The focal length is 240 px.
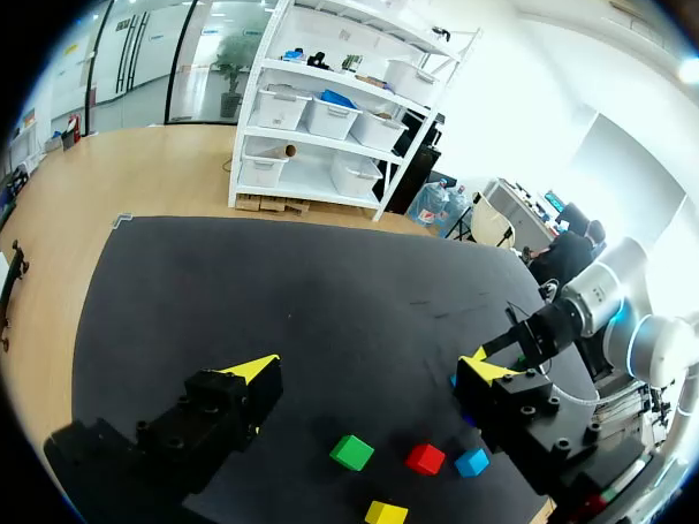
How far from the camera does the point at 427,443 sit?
8.31 inches

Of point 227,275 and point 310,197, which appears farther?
point 310,197

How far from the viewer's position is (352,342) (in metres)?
0.31

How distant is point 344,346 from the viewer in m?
0.30

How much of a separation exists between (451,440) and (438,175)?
2.35 meters

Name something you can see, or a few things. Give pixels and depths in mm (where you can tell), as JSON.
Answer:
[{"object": "red cube", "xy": [425, 457], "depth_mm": 194}, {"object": "green cube", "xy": [354, 454], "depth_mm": 184}, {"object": "yellow cube", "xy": [388, 516]}]

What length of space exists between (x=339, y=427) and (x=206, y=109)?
349.0cm

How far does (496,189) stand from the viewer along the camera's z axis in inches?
108.08

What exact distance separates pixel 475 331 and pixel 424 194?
1.89 metres

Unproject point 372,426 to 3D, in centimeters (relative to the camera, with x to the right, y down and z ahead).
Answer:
(2.4, 19.3, 23.6)

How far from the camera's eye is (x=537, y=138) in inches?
86.98

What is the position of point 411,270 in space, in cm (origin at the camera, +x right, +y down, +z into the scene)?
(12.2, 1.6, 46.5)

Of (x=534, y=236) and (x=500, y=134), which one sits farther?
(x=534, y=236)

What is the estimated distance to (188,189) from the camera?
1471 millimetres

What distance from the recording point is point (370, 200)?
1.82 m

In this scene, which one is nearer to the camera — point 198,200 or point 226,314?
point 226,314

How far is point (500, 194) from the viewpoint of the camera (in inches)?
109.51

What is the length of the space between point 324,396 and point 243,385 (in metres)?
0.21
